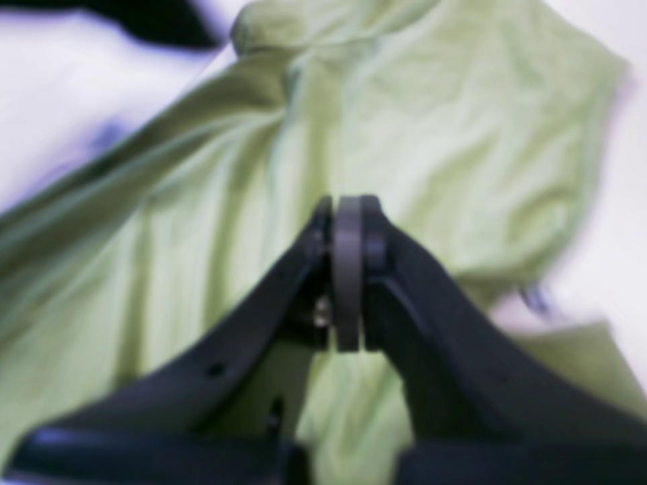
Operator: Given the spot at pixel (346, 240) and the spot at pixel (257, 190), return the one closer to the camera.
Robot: The spot at pixel (346, 240)
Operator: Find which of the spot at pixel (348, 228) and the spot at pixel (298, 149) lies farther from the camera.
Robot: The spot at pixel (298, 149)
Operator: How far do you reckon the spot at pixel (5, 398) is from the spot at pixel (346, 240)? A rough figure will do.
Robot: Around 24 centimetres
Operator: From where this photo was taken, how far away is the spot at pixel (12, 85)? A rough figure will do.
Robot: Around 31 centimetres
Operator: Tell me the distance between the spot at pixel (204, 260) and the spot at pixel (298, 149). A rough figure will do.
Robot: Around 8 centimetres
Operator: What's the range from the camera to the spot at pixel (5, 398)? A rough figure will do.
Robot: Around 22 centimetres
